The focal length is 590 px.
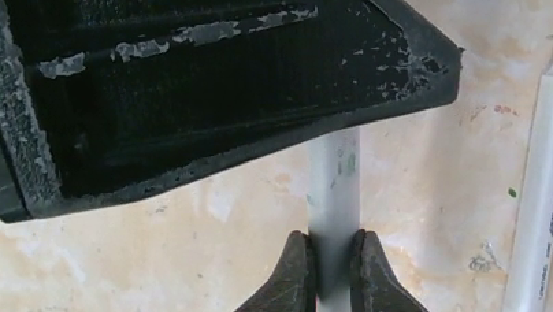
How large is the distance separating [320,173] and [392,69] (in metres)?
0.031

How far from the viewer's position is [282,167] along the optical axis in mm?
238

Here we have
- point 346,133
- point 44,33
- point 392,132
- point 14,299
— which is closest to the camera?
point 44,33

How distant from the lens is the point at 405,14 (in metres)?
0.110

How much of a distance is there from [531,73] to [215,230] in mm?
142

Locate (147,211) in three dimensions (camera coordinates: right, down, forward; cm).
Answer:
(-5.6, 2.5, 27.0)

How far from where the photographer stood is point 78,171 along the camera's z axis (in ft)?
0.327

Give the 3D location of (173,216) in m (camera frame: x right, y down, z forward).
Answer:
(-0.044, 0.026, 0.265)

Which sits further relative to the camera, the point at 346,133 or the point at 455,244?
the point at 455,244

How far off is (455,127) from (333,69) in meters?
0.109

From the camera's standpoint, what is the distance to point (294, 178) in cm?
23.6

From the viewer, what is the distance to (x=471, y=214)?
20.7 centimetres

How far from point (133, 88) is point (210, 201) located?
157 mm

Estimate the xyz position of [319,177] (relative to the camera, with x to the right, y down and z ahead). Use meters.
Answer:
(0.010, 0.005, 0.134)

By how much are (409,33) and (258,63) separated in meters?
0.030

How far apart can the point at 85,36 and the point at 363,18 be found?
0.048m

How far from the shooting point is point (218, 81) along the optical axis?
107 mm

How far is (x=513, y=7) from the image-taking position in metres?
0.193

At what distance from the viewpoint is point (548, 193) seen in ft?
0.611

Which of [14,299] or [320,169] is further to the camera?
[14,299]

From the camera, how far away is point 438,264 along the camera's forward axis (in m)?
0.214

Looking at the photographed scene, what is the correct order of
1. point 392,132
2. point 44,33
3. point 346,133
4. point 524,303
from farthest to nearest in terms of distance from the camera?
point 392,132, point 524,303, point 346,133, point 44,33

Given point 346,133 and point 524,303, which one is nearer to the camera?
point 346,133
